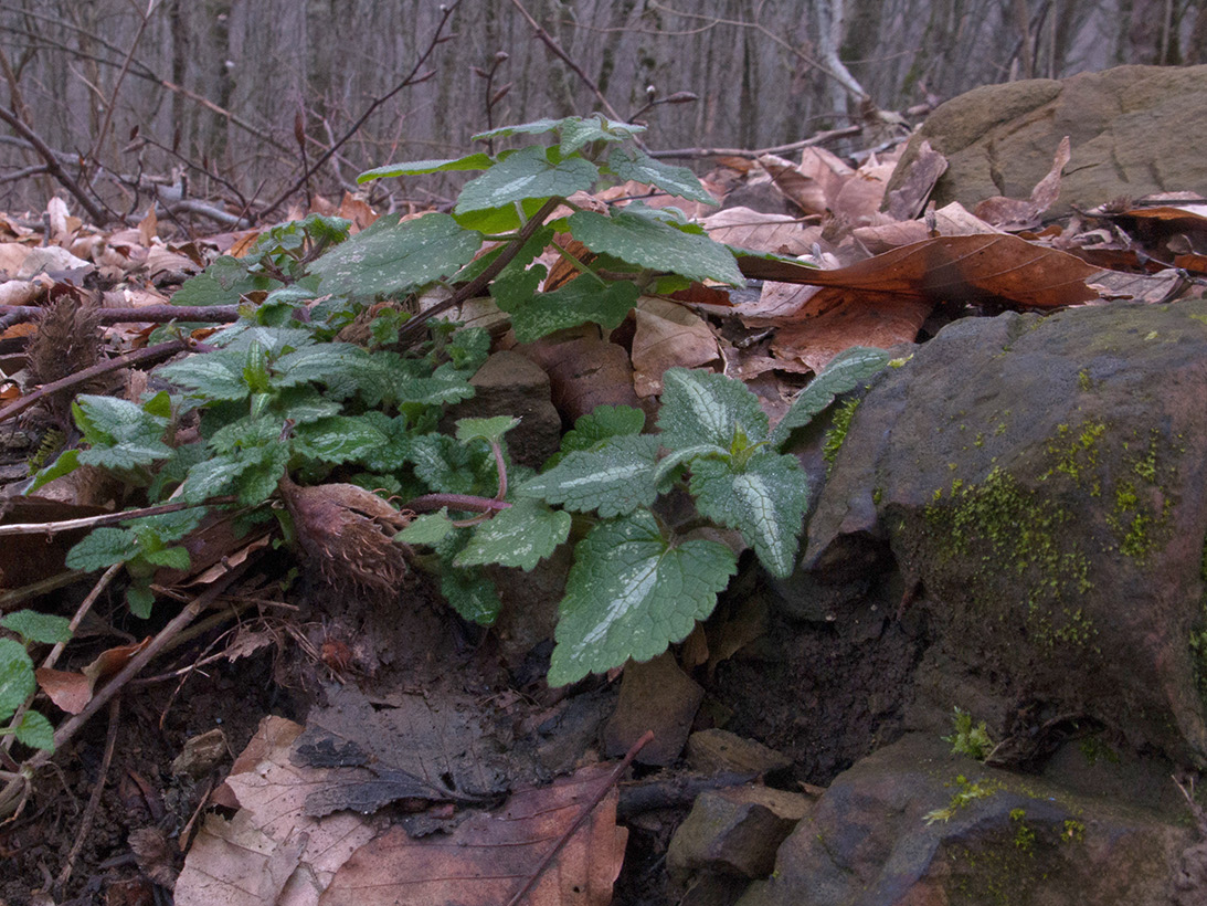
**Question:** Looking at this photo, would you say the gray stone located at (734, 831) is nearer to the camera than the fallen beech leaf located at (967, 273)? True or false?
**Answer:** True.

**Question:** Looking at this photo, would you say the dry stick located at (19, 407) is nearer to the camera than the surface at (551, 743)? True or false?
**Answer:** False.

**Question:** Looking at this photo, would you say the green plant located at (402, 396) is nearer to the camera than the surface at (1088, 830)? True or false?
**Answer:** False.

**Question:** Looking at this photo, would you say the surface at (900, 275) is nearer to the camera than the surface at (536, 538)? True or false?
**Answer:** False.

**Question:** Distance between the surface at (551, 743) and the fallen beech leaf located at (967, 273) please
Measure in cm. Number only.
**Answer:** 16.6

